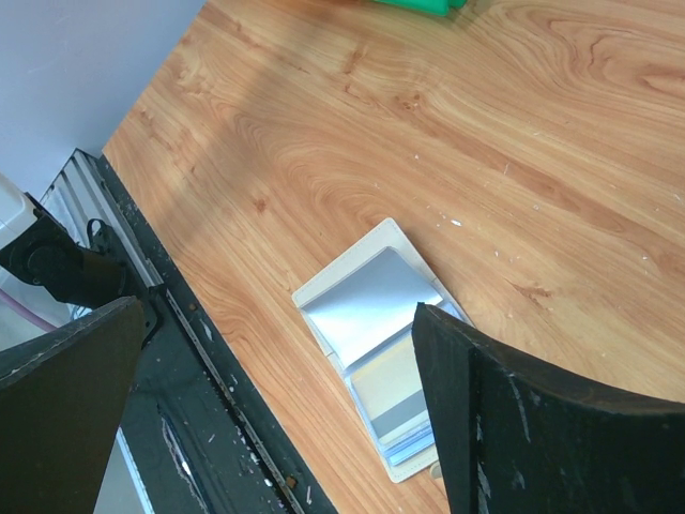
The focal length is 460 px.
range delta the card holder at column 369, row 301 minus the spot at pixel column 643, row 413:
280 millimetres
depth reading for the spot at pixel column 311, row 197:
426 millimetres
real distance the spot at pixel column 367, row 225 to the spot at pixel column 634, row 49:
216 millimetres
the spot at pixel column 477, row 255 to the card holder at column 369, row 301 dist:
82 millimetres
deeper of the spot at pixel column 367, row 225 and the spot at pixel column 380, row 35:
the spot at pixel column 380, row 35
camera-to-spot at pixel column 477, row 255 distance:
335 millimetres
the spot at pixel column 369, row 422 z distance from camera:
323 millimetres
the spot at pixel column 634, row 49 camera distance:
327 millimetres
